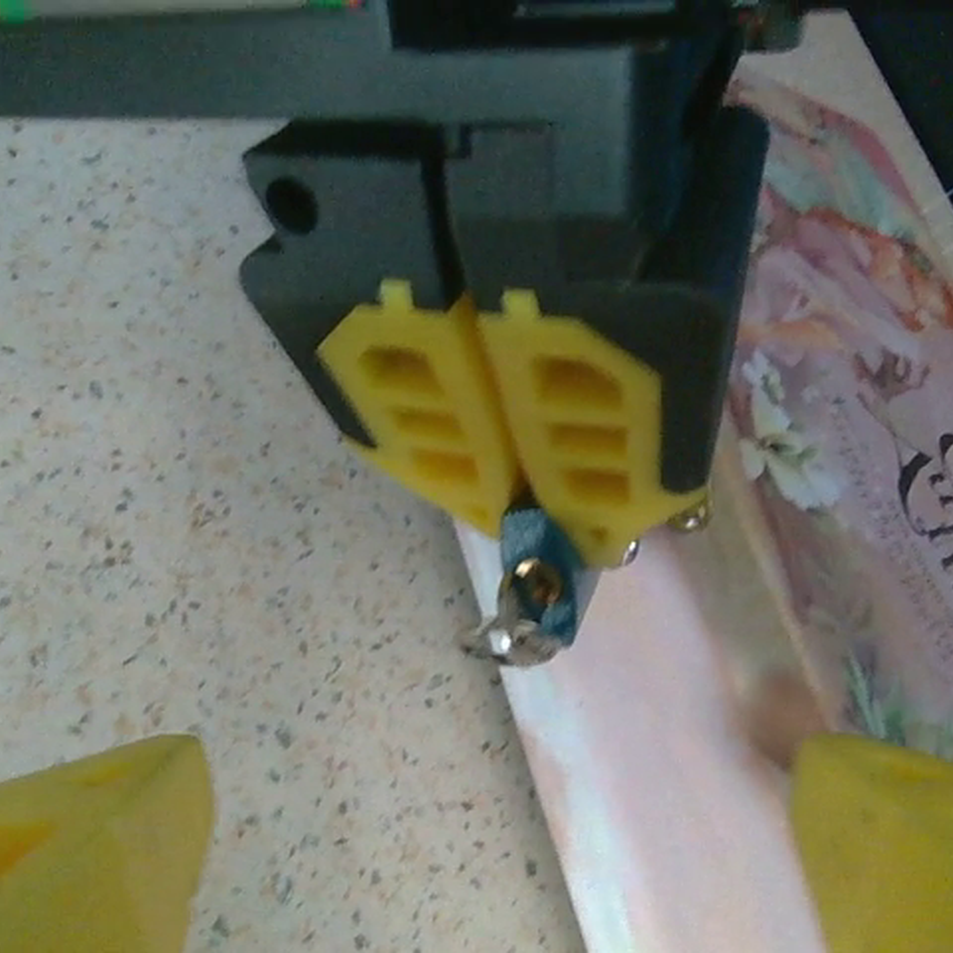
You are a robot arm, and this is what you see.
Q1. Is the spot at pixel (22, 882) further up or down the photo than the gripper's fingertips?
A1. down

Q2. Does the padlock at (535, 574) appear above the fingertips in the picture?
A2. yes

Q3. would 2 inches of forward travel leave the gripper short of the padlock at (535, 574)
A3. no

